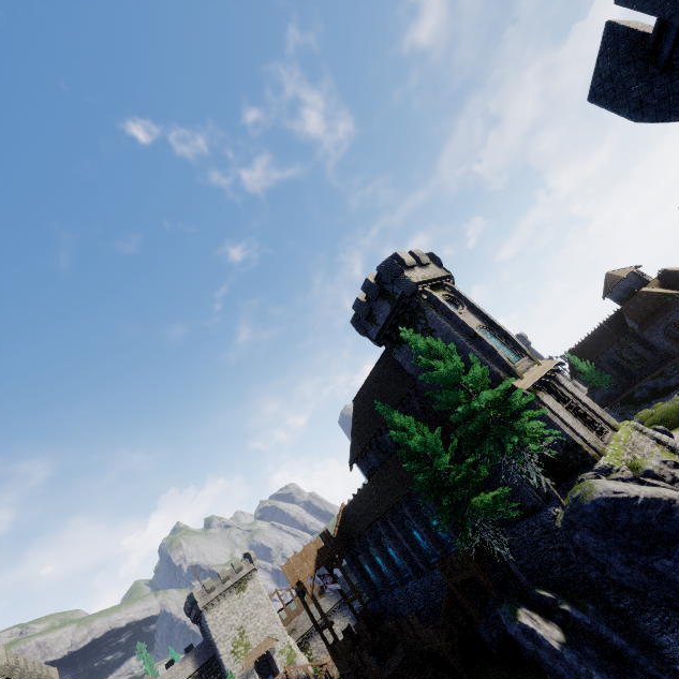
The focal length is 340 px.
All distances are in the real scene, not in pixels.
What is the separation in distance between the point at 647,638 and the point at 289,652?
56815 millimetres

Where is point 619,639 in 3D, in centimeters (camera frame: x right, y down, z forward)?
(1365, 1458, 1663)

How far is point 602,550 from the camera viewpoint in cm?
1643

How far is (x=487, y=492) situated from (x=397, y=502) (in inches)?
445

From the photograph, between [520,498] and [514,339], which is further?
[514,339]

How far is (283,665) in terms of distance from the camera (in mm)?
53341

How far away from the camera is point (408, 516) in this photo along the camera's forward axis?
96.5 feet

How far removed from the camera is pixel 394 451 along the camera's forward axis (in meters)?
33.5

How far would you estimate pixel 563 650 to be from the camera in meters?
16.8

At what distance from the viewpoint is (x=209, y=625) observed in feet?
176

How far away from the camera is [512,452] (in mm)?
17582

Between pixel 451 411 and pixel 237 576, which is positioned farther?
pixel 237 576

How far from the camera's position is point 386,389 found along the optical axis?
3377cm

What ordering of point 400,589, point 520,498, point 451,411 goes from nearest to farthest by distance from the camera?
point 520,498
point 451,411
point 400,589

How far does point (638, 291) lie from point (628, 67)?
2147 inches

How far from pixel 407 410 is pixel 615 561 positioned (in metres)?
17.1

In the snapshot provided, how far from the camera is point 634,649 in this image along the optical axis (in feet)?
53.9

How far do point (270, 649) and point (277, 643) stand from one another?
4.02 feet

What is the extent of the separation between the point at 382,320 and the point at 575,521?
18.7 meters

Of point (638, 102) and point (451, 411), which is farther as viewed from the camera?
point (451, 411)

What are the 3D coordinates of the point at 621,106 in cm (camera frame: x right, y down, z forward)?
(591, -486, 719)

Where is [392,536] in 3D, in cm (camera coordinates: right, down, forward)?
(507, 1863, 3237)

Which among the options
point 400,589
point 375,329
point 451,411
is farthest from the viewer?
point 400,589
